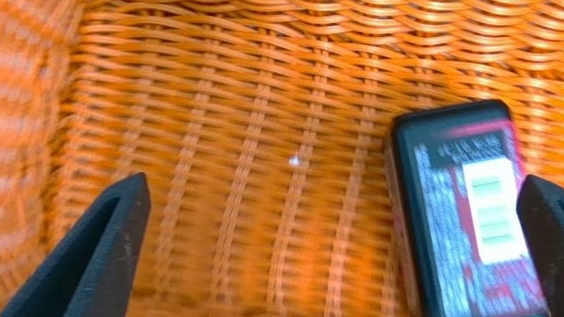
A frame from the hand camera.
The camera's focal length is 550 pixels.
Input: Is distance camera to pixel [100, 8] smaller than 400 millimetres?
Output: yes
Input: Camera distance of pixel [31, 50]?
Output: 217 millimetres
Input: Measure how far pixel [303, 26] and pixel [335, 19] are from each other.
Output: 14 millimetres
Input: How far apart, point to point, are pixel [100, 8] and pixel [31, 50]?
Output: 36 millimetres
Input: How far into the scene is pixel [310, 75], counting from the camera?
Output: 234 millimetres
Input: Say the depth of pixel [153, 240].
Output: 225 millimetres
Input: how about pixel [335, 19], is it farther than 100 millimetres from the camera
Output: yes
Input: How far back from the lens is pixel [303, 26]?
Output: 232 millimetres
